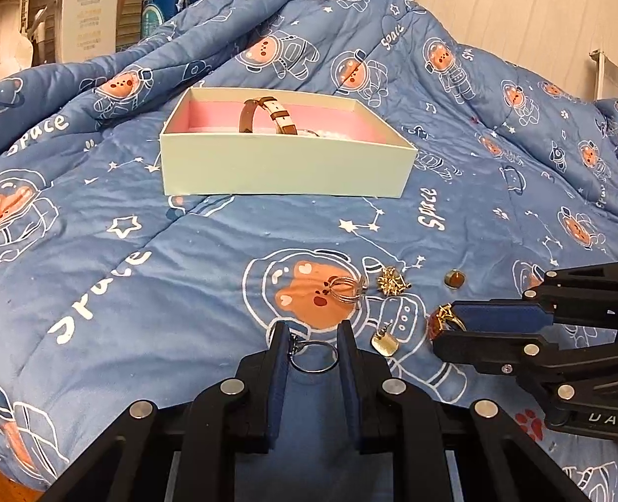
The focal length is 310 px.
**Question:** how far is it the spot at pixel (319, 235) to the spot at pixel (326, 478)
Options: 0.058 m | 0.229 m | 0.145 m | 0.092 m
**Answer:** 0.145 m

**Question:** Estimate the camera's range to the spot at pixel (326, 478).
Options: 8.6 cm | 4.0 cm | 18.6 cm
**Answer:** 8.6 cm

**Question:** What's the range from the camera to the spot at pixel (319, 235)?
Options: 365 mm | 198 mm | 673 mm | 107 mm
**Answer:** 198 mm

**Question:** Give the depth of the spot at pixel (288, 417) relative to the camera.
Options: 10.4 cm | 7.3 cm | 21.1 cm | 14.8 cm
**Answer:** 10.4 cm

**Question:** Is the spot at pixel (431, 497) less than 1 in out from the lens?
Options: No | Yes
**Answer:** No

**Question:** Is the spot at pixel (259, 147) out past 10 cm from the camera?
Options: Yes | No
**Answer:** Yes

